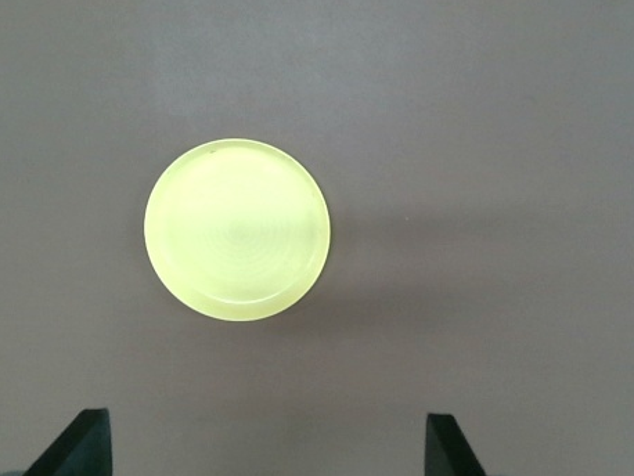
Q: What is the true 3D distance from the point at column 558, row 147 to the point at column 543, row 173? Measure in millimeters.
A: 30 mm
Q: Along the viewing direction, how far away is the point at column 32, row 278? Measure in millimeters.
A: 560 mm
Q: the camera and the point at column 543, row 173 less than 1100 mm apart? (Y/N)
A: Y
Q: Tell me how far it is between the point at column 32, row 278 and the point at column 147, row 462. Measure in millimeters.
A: 242 mm
